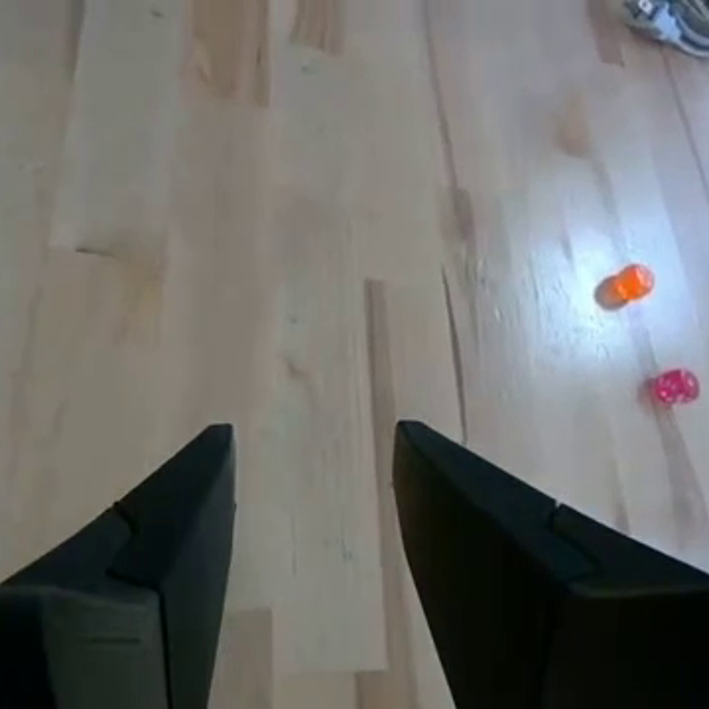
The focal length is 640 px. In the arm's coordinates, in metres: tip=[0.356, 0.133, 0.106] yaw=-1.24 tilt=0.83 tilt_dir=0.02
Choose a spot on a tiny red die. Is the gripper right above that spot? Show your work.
Tiny red die: pixel (674, 386)
Spot straight below the gripper: (187, 547)
Error right in the image ≈ 0.247 m
Error up in the image ≈ 0.088 m
Image right, in the arm's axes = (cos(yaw), sin(yaw)) = (cos(-1.24), sin(-1.24)) = (0.325, -0.946)
Image up, in the arm's axes = (-sin(yaw), cos(yaw)) = (0.946, 0.325)
Move = error right * image right + error up * image up = 0.247 * (0.325, -0.946) + 0.088 * (0.946, 0.325) = (0.164, -0.205) m
New position = tip + move = (0.356, 0.133) + (0.164, -0.205) = (0.520, -0.072) m
Length of the move = sqrt(0.164^2 + (-0.205)^2) = 0.263 m
Lined up (within 0.02 m)? 0.263 >= 0.02, so no
